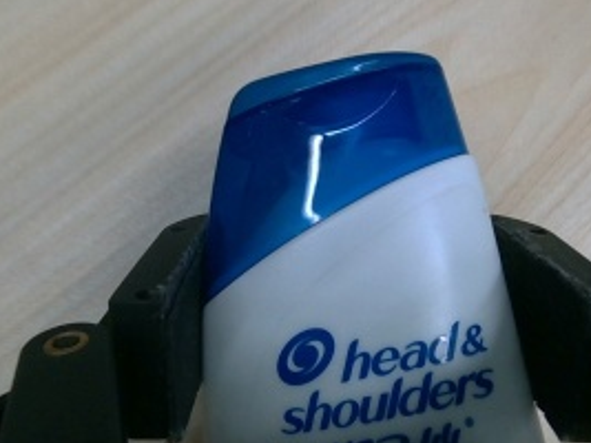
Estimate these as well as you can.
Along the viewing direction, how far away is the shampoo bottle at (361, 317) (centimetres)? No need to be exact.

approximately 7 cm

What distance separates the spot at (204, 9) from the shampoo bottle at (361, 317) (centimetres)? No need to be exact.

approximately 10 cm

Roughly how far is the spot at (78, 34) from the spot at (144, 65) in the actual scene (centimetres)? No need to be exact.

approximately 2 cm

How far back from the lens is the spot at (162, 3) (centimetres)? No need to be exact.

approximately 13 cm

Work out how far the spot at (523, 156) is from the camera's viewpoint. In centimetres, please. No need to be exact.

approximately 12 cm

